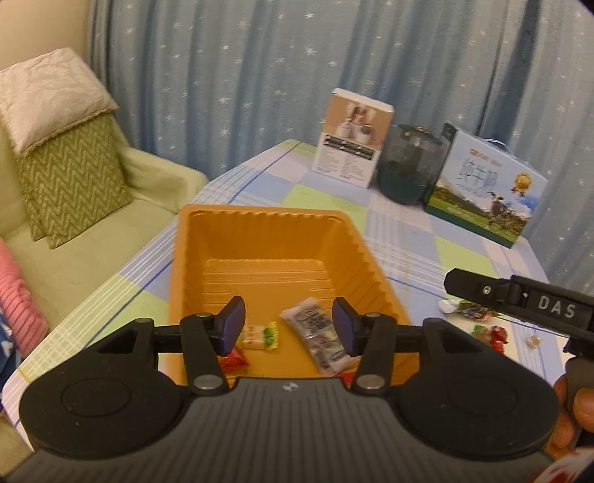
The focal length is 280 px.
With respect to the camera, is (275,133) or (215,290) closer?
(215,290)

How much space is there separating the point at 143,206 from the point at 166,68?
52.9cm

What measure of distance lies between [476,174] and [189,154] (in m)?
0.990

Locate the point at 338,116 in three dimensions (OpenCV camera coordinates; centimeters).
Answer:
(9.9, -24.6, 53.3)

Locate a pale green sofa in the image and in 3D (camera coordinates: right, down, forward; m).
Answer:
(114, 240), at (-0.560, 0.015, 0.761)

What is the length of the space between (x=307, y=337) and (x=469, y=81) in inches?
27.23

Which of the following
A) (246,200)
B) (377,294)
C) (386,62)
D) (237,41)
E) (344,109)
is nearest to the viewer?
(377,294)

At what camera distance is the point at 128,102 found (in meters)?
0.930

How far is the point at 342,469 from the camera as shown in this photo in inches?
1.38

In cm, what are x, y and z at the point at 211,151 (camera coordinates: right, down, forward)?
(-28.4, -30.6, 94.1)

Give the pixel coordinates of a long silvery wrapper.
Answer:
[319, 339]

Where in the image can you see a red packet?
(234,359)

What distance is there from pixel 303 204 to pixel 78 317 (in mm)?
391

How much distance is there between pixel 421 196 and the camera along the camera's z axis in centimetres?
57.2

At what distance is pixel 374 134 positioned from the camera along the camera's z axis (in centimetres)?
53.1

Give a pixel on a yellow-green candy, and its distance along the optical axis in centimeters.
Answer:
(260, 336), 25.6 centimeters

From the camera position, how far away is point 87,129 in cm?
69.4

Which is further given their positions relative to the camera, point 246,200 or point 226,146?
point 226,146

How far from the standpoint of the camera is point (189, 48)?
0.775 m

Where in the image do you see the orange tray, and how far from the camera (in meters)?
(267, 238), 0.350 meters

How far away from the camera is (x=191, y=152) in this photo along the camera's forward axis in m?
1.023

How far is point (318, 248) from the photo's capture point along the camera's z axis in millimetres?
374
